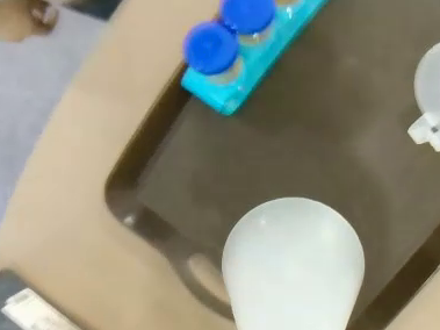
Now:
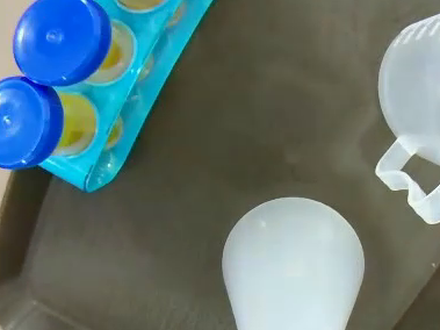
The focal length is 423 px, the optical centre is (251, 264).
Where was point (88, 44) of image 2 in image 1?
[265, 14]
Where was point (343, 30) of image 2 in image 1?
[395, 42]
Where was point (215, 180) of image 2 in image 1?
[299, 128]
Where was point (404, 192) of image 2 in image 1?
[426, 155]
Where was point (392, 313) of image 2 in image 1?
[411, 246]
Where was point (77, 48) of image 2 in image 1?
[259, 14]
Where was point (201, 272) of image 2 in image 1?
[278, 193]
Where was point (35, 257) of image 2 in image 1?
[151, 166]
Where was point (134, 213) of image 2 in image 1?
[237, 142]
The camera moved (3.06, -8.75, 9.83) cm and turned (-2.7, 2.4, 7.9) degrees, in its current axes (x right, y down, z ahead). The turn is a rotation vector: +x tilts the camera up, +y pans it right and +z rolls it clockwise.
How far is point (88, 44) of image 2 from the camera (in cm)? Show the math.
Same point in image 1: (265, 14)
Lens distortion: too large to triangulate
Depth ≈ 11.6 cm
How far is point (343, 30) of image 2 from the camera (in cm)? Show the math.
Same point in image 1: (395, 42)
Lens distortion: too large to triangulate
Depth ≈ 21.2 cm
